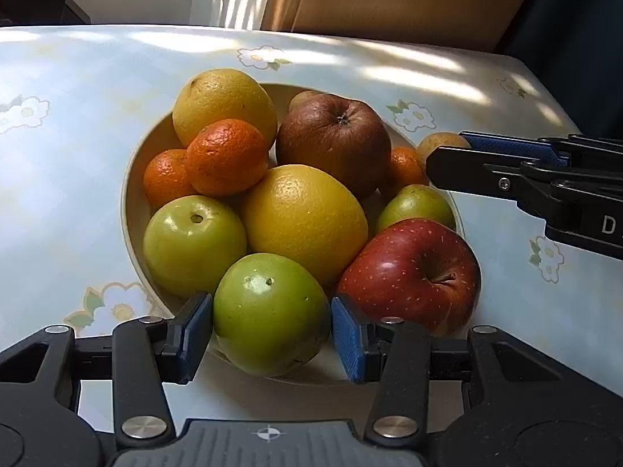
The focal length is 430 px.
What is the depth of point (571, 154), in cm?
17.1
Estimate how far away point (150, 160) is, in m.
0.225
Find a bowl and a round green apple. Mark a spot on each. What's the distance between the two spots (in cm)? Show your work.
Bowl: pixel (323, 369), depth ≈ 18.1 cm
Round green apple: pixel (272, 319), depth ≈ 13.4 cm
Difference across the image ≈ 4.4 cm
Depth difference = 18.1 - 13.4 = 4.7 cm
Total distance = sqrt(difference across the image^2 + depth difference^2) = sqrt(4.4^2 + 4.7^2) = 6.4 cm
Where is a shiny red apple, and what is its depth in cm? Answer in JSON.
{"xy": [415, 271], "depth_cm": 16.8}
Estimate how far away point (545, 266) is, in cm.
27.8
